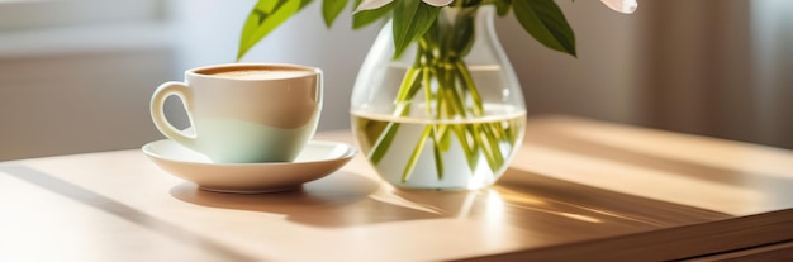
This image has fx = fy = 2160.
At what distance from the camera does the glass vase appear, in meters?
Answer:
1.54
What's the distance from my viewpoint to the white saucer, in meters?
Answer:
1.53
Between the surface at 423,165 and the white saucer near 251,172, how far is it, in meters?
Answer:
0.12
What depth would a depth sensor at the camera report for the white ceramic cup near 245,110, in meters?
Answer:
1.53
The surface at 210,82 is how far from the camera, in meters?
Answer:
1.53
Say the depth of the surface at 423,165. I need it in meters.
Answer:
1.55
